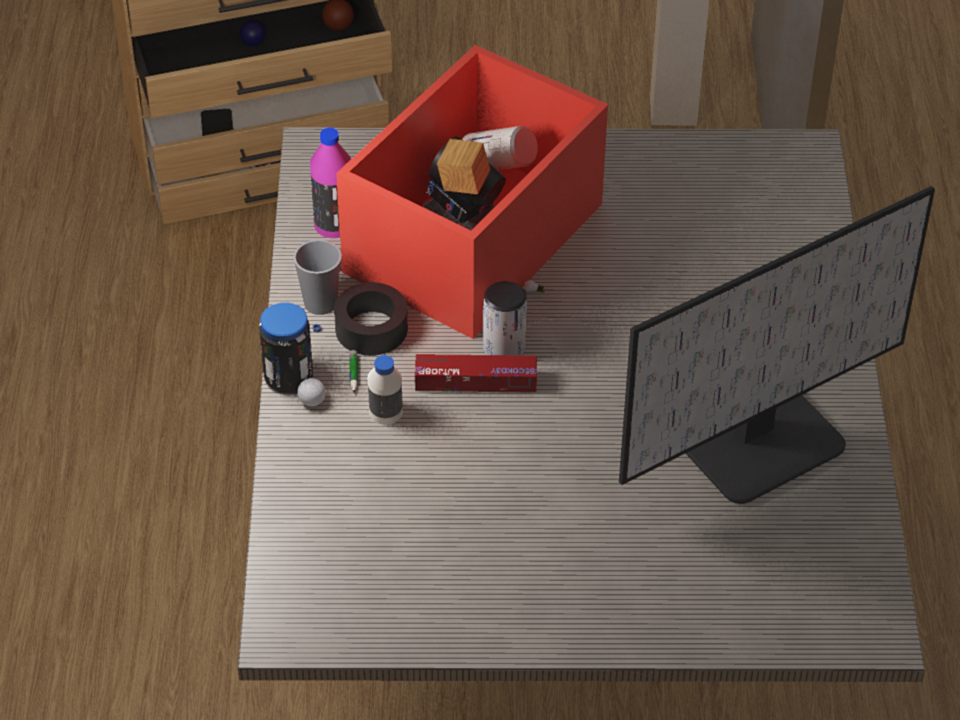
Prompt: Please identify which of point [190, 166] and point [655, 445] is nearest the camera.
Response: point [655, 445]

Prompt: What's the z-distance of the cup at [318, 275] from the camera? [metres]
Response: 3.64

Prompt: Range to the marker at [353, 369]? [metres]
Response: 3.62

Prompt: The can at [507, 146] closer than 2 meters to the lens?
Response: No

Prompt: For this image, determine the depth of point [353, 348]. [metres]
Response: 3.65

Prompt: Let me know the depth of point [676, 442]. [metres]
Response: 3.39

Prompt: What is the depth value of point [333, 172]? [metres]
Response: 3.73

